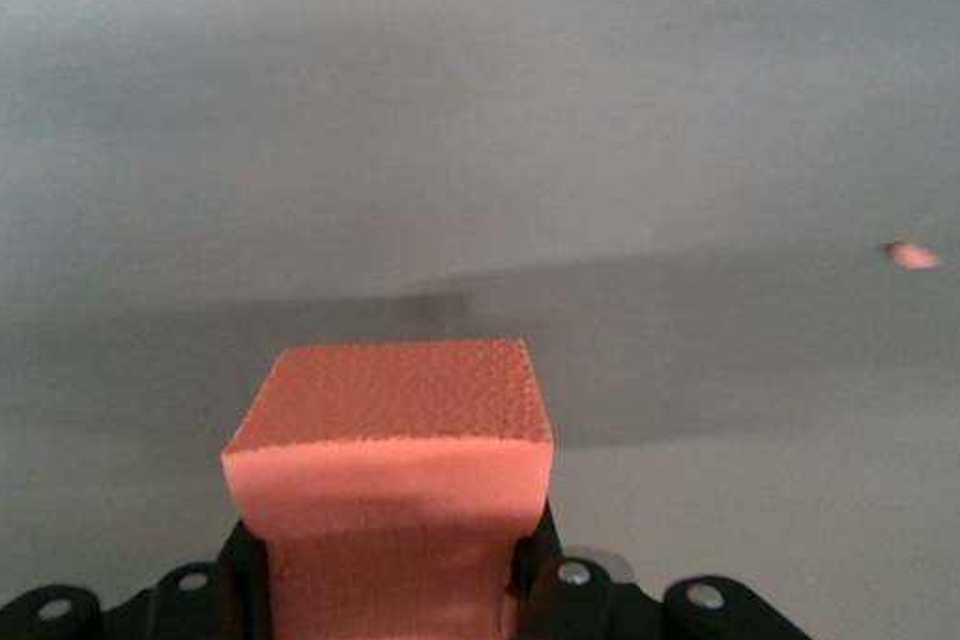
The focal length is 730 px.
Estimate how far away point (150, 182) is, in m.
0.223
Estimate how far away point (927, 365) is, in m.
0.226
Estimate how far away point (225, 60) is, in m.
0.209
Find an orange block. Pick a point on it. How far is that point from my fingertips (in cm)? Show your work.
Where the fingertips would meet: pixel (402, 509), depth: about 16.4 cm
Orange block: pixel (390, 463), depth: about 12.2 cm
Forward = object depth - fingertip depth = 12.2 - 16.4 = -4.2 cm
Right of the fingertips: about 0.1 cm
Down from the fingertips: about -2.3 cm
Distance = sqrt(forward^2 + right^2 + down^2) = sqrt((-4.2)^2 + 0.1^2 + (-2.3)^2) = 4.8 cm
